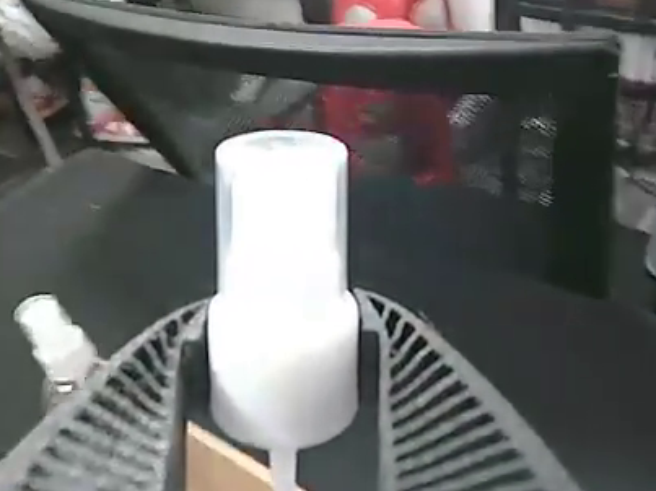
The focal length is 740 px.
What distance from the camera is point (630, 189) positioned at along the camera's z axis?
5.606 feet

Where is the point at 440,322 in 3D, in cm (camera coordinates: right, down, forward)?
(7.4, 5.1, 49.3)

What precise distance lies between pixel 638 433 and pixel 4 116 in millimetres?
2392

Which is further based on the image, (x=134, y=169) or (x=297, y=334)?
(x=134, y=169)

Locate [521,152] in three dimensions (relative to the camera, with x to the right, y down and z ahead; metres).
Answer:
(0.121, -0.059, 0.460)

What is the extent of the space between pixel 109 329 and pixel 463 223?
264 millimetres

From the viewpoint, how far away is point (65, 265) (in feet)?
1.938

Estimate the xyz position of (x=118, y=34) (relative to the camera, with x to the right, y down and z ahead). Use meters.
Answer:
(-0.144, -0.144, 0.496)

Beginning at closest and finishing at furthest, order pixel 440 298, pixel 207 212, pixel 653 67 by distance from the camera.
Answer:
pixel 440 298 < pixel 207 212 < pixel 653 67

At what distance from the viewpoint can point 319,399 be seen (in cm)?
12.0

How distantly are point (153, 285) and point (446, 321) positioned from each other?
0.221 m

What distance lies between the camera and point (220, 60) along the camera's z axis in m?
0.463

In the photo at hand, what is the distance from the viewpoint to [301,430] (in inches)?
4.75

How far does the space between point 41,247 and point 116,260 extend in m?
0.075

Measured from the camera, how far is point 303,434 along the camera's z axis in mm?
121

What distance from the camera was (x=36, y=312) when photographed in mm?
344

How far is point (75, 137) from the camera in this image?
7.292ft

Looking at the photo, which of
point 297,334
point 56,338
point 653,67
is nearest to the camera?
point 297,334

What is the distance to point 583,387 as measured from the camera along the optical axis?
0.440 metres

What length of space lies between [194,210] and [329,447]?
0.270 meters

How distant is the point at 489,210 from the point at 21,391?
0.336m

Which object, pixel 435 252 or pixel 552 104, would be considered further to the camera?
pixel 435 252

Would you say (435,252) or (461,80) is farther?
(435,252)
